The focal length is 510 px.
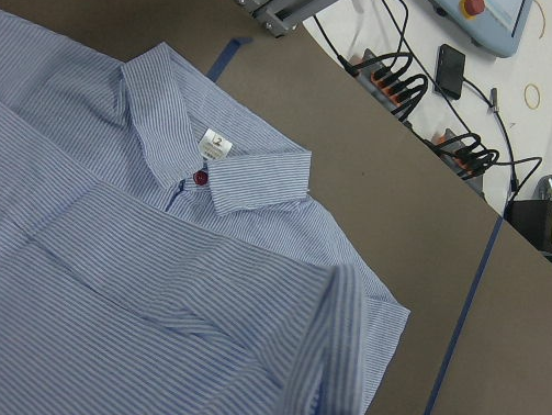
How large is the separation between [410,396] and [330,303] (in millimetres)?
433

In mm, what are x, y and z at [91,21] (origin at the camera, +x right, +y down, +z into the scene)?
(-142, -143, 397)

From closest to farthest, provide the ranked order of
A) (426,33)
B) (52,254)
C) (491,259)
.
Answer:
(52,254), (491,259), (426,33)

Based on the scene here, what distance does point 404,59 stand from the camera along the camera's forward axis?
2.258 feet

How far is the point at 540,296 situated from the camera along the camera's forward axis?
0.686m

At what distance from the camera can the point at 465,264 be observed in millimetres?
610

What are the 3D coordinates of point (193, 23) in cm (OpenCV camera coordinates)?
(-7.0, -15.8, 43.9)

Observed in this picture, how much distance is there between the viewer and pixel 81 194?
38.9 centimetres

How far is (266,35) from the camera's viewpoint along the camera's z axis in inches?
18.67

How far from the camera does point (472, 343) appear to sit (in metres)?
0.611

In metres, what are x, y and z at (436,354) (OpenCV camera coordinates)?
(0.184, 0.168, 0.581)

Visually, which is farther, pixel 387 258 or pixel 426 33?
pixel 426 33

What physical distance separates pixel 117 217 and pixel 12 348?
0.373 feet

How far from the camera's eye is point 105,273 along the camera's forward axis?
15.36 inches

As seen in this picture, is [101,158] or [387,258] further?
[387,258]

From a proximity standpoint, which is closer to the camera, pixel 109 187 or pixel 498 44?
pixel 109 187

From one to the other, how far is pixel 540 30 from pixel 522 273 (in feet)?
1.565

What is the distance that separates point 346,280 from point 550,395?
65.7 centimetres

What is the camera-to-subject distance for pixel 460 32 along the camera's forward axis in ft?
2.501

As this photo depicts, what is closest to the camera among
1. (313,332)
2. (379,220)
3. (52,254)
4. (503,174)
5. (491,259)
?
(313,332)

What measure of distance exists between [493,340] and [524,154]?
0.362m

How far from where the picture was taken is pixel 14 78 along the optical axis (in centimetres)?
37.0

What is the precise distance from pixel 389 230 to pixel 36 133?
13.79 inches
